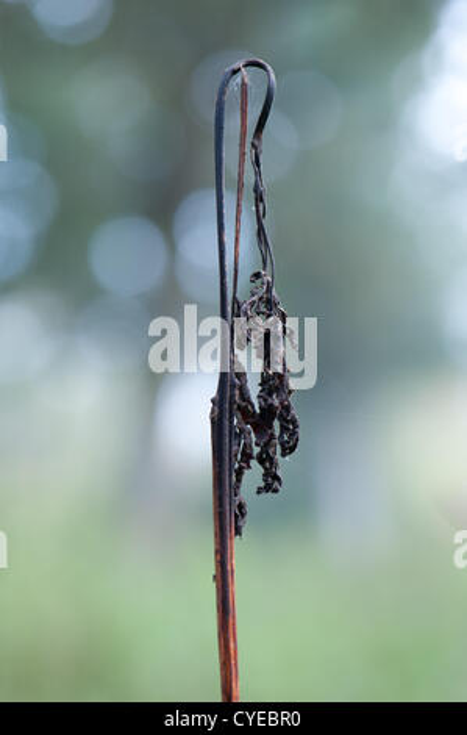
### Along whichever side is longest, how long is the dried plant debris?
Approx. 7.7 cm

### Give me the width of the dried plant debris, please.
Approx. 1.5 cm

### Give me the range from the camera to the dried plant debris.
Approx. 29.5 cm

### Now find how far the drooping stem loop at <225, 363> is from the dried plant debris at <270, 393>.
Approx. 1.8 cm

